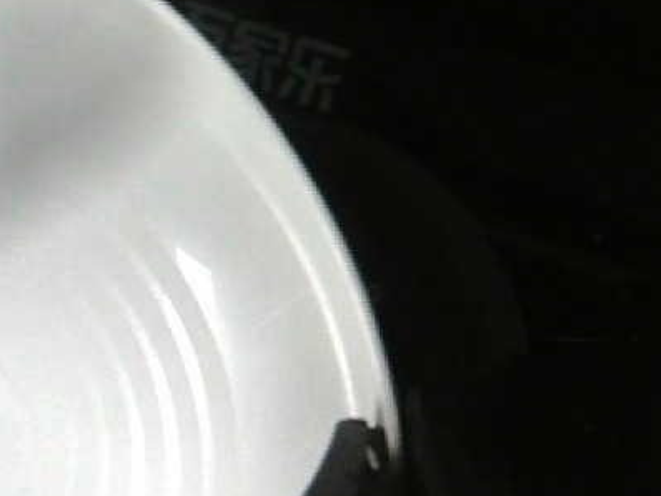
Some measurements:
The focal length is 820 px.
Prompt: If I'm looking through this camera, how far away is the spot at pixel [631, 52]?
1) 16.7 centimetres
2) 27.4 centimetres
Response: 1

Prompt: For this image, determine the depth of the spot at pixel [212, 388].
1) 15.7 centimetres
2) 32.7 centimetres
Response: 1

Prompt: At what distance from the camera does the spot at pixel [598, 277] appear?
1) 9.0 centimetres
2) 16.7 centimetres
3) 57.4 centimetres
4) 30.9 centimetres
Response: 2

Prompt: Which is farther out, the spot at pixel [470, 358] or the spot at pixel [437, 436]?
1) the spot at pixel [470, 358]
2) the spot at pixel [437, 436]
Response: 1

Prompt: What is the Euclidean distance between the spot at pixel [437, 112] and the spot at pixel [598, 277]?
1) 2.5 centimetres
2) 5.0 centimetres
Response: 2

Prompt: Please report the distance between the lens and the spot at pixel [273, 431].
1) 15.1 centimetres
2) 24.6 centimetres
Response: 1

